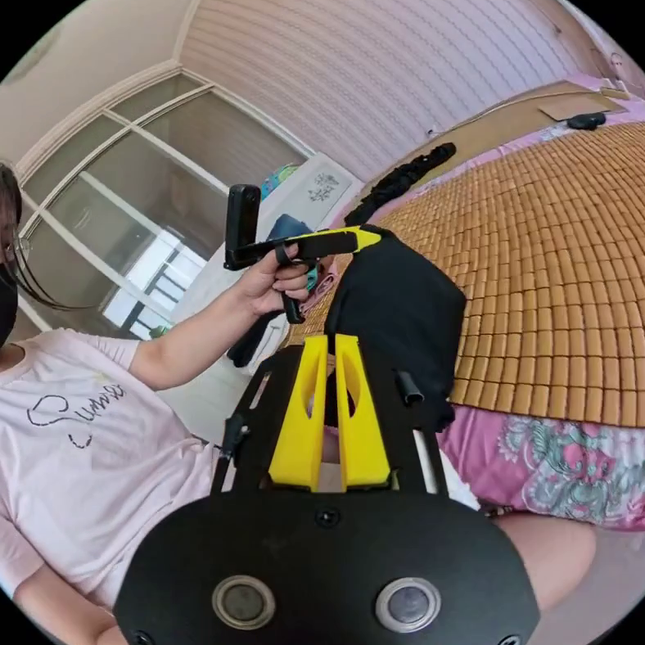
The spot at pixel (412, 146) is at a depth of 144.8cm.
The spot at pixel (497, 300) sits 33.2cm from the camera.
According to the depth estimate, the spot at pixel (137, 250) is 121.7cm from the camera.
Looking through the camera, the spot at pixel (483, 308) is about 34.9cm away.
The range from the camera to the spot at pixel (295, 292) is 29.5cm.
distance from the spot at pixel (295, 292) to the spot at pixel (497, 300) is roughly 34.1cm
